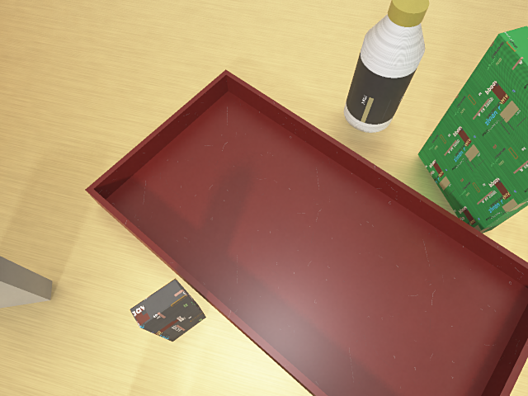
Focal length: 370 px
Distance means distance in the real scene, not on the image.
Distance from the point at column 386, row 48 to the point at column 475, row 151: 11.8 centimeters
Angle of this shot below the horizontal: 64°
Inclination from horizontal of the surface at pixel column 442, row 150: 90°
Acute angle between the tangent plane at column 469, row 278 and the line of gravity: 90°
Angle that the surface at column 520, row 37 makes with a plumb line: 90°
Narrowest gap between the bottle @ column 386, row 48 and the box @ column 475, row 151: 4.6 centimeters
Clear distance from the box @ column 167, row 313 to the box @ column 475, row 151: 26.3 centimeters
